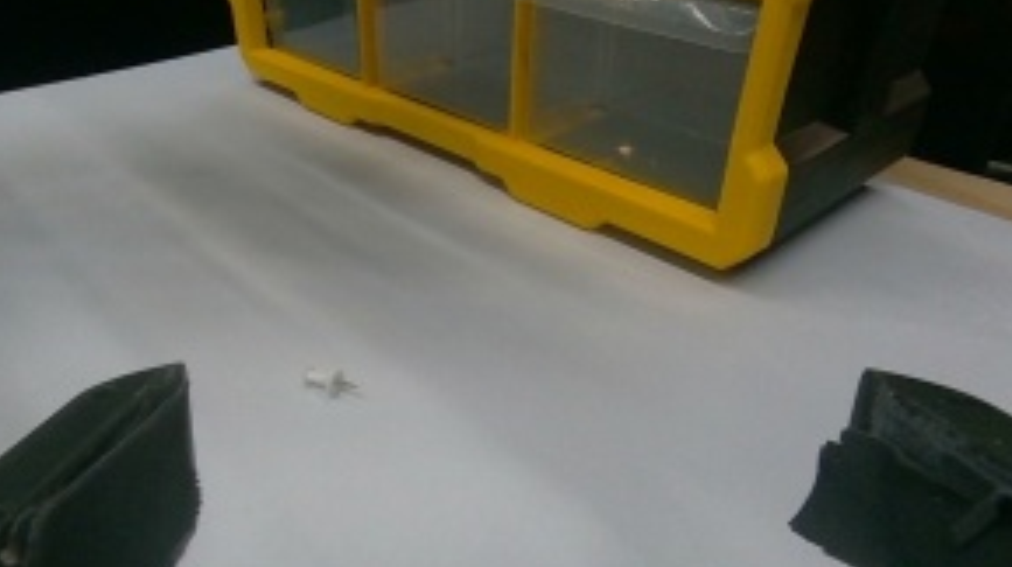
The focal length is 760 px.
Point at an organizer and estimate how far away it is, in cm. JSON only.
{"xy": [677, 89], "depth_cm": 30.1}
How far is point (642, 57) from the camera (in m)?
0.31
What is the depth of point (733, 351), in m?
0.28
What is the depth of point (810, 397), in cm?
25.5
